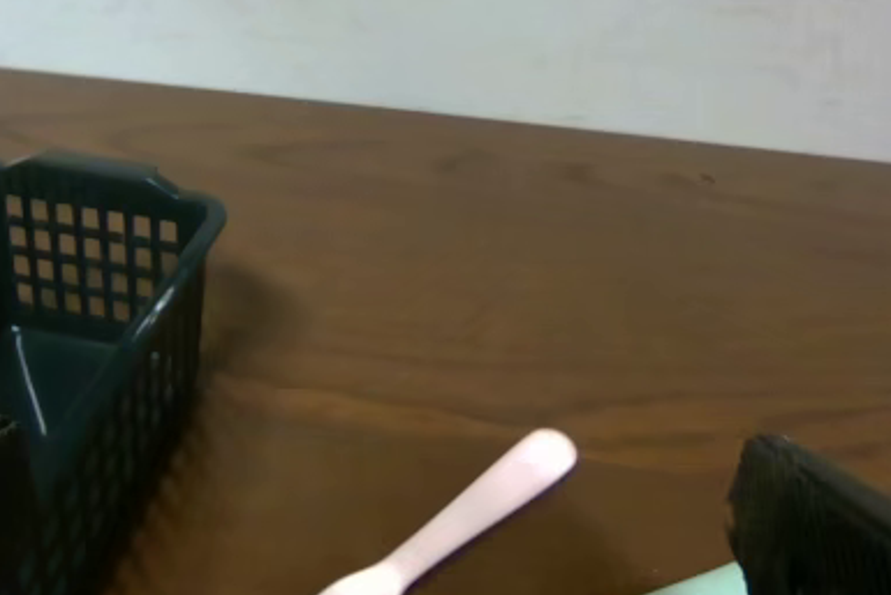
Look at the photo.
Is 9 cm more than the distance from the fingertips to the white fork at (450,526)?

No

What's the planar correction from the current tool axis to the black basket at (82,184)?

Left by 12.3 cm, down by 4.8 cm

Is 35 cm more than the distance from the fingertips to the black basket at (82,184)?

Yes

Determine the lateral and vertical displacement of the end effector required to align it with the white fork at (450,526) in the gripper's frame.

Right by 2.7 cm, down by 15.4 cm

